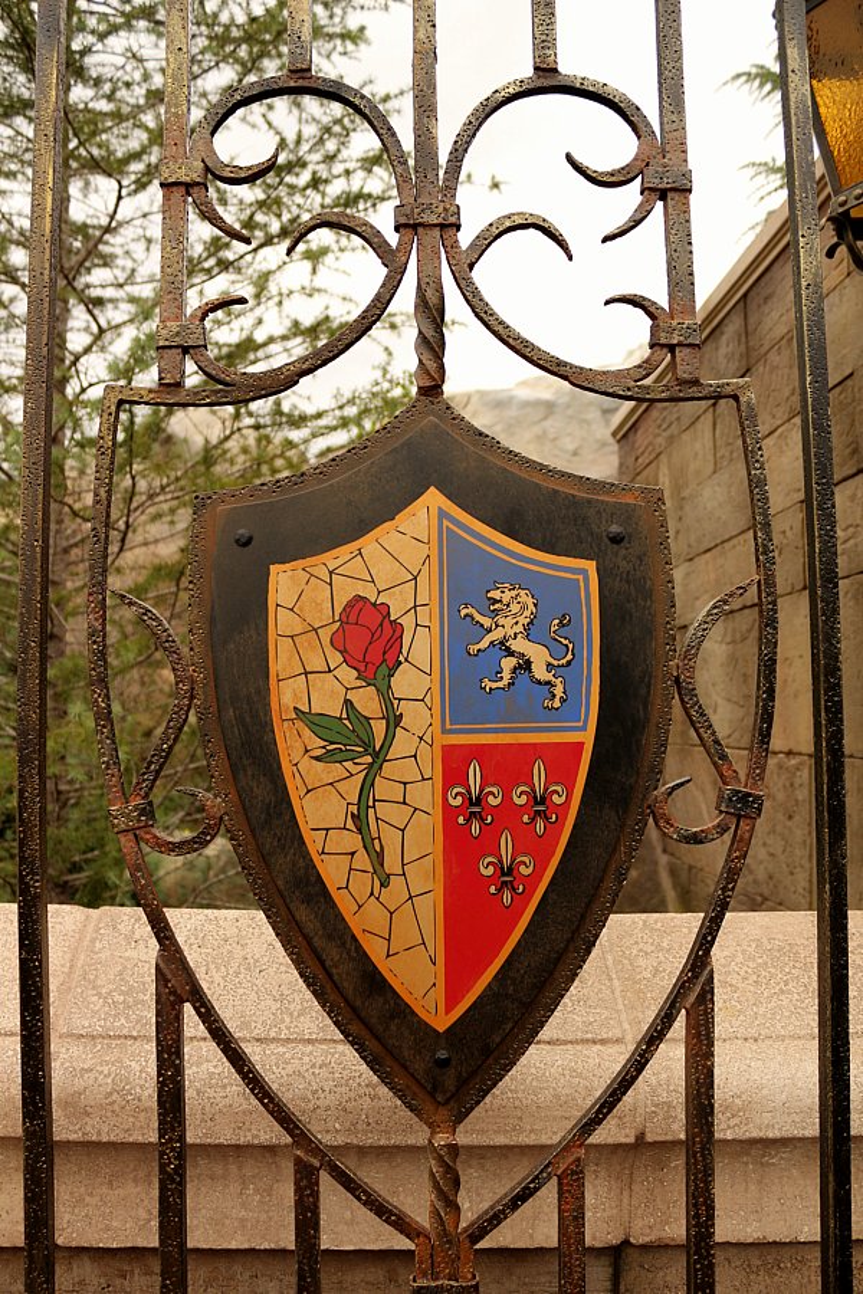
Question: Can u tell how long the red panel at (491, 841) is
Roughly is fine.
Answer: ~24 centimeters

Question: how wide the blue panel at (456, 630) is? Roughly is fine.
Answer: ~13 centimeters

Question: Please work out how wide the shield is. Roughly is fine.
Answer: ~38 centimeters

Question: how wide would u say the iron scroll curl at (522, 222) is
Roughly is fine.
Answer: ~18 centimeters

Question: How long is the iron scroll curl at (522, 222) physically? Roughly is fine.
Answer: ~27 centimeters

